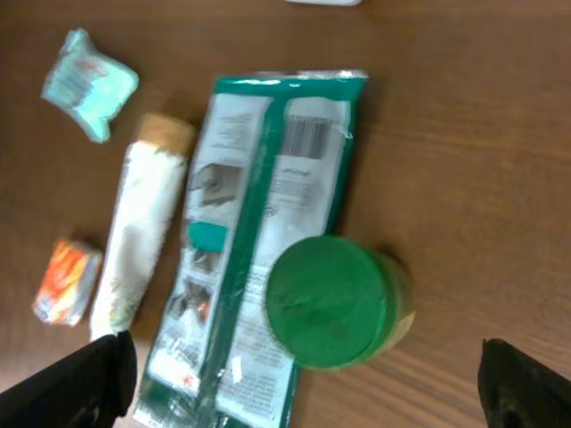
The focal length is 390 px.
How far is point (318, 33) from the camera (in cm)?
33.0
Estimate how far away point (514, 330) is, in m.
0.23
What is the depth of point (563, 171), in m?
0.23
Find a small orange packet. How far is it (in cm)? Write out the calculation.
Position in the image: (61, 304)
Edges: (53, 323), (83, 243)
Size in the image = sqrt((83 - 53)^2 + (323 - 243)^2) = 85 px
Actual size: about 8.0 cm
Depth = focal length * actual size / size in the image = 390 * 8.0 / 85 = 36.7 cm
